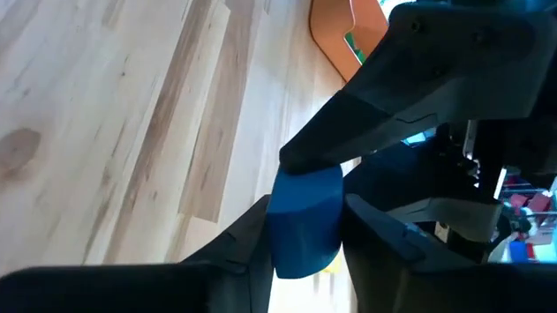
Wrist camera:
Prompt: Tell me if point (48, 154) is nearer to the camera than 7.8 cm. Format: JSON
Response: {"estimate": false}

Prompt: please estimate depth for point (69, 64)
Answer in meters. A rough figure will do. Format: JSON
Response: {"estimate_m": 0.19}

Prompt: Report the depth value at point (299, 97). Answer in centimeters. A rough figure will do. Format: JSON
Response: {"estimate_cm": 41}

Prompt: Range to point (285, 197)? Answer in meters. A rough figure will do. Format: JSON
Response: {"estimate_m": 0.09}

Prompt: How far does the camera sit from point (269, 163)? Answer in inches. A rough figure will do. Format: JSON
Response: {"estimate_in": 13}

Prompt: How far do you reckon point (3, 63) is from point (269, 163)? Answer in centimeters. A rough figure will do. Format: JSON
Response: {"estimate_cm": 23}

